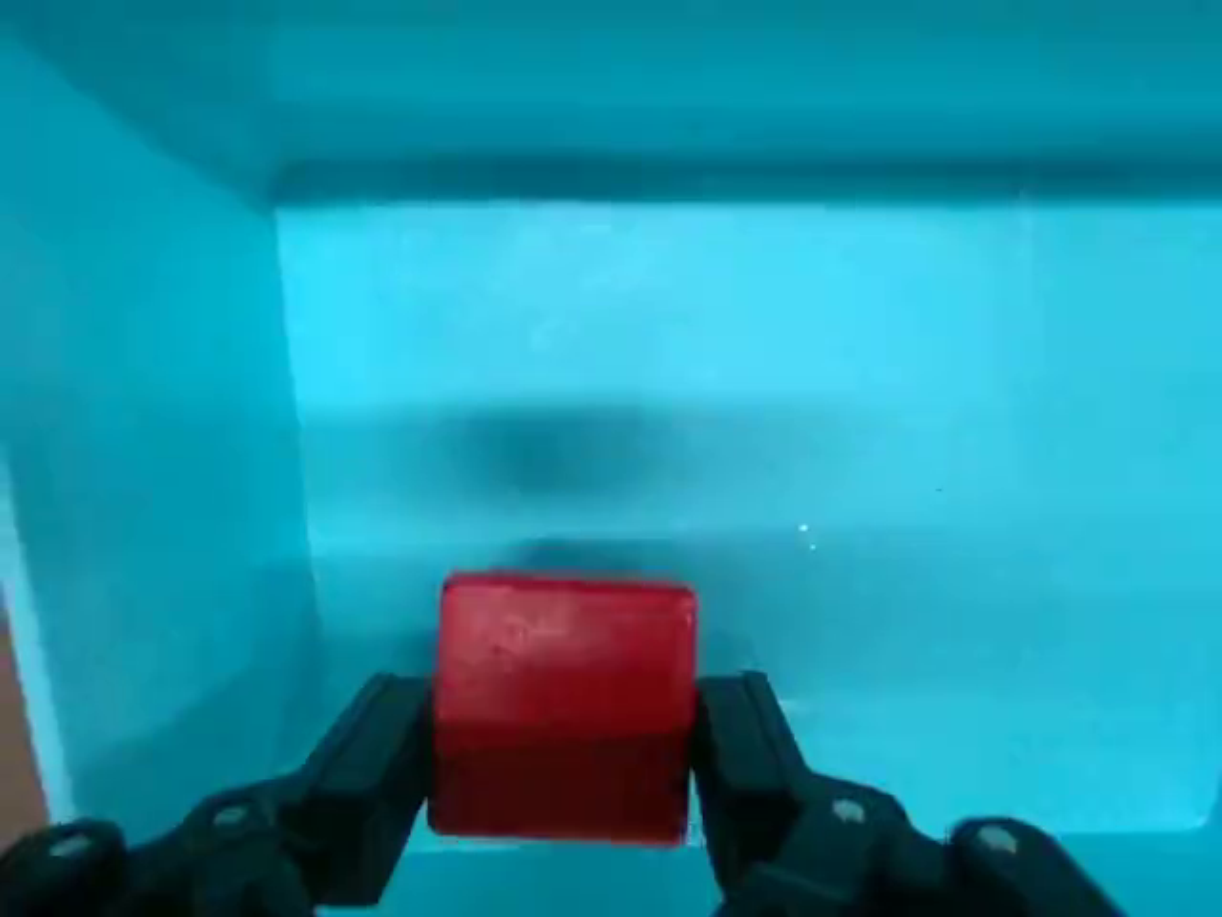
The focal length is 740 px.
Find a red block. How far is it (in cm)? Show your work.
Location: (568, 705)
Edge pixels: (431, 701), (696, 714)
Size in the image = √((696 - 431)² + (714 - 701)²) = 265 px
Real size ≈ 4.5 cm
Distance = focal length · real size / size in the image = 740 · 4.5 / 265 = 12.6 cm
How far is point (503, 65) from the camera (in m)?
0.135
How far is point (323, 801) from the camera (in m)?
0.100
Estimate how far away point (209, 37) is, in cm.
12.1
